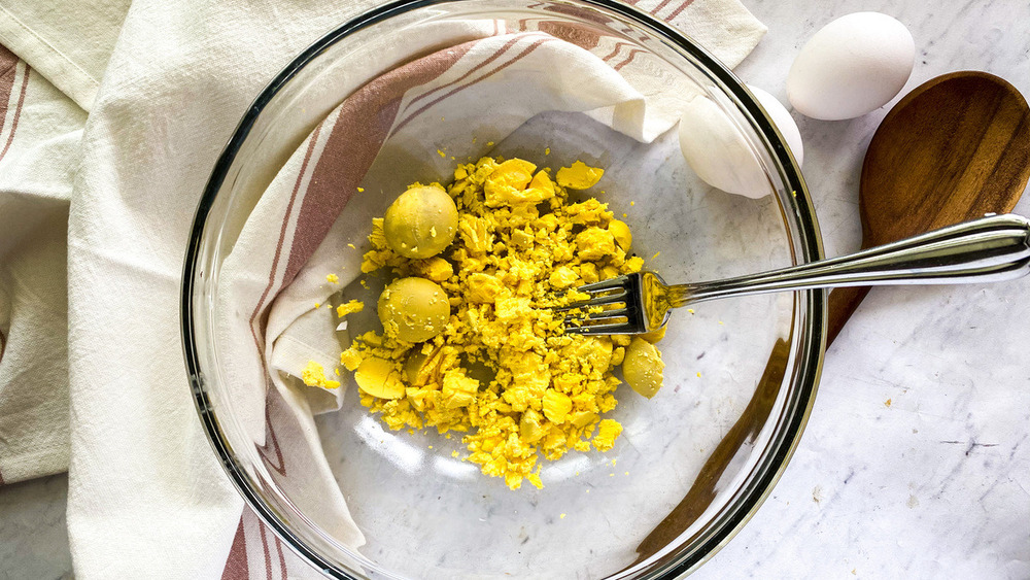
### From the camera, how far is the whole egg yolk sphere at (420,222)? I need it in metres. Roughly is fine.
Around 0.31 metres.

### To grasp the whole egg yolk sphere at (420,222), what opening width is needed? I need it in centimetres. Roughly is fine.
Roughly 3 centimetres.

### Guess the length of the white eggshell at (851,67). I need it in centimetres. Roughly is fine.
It comes to about 5 centimetres.

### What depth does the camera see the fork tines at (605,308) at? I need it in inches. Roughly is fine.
Approximately 13 inches.

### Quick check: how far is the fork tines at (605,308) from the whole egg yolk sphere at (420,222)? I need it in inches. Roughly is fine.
They're about 3 inches apart.

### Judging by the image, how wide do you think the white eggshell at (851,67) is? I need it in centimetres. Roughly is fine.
Roughly 4 centimetres.

